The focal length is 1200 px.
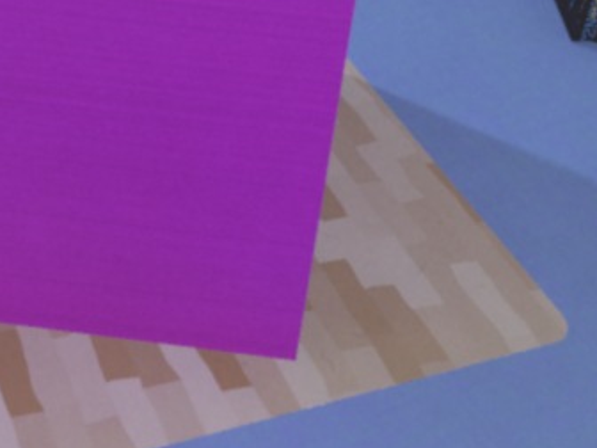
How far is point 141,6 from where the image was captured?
347 millimetres

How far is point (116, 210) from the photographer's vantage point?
1.312 ft

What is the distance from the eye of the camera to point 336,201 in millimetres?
514

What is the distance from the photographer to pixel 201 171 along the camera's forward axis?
0.387 meters
